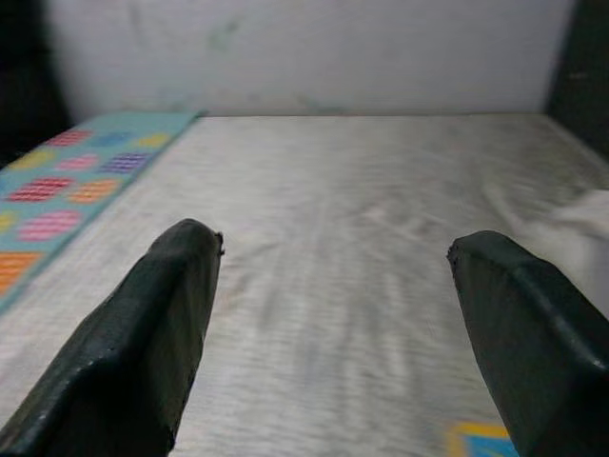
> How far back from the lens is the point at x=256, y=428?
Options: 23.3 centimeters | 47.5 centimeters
47.5 centimeters
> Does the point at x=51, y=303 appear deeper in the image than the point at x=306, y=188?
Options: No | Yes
No
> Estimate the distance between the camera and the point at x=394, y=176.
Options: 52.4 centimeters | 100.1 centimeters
100.1 centimeters
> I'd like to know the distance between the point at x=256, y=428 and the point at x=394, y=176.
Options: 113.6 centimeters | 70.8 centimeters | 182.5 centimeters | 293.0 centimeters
70.8 centimeters
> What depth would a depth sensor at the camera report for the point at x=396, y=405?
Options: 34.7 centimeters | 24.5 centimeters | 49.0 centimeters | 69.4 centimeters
49.0 centimeters
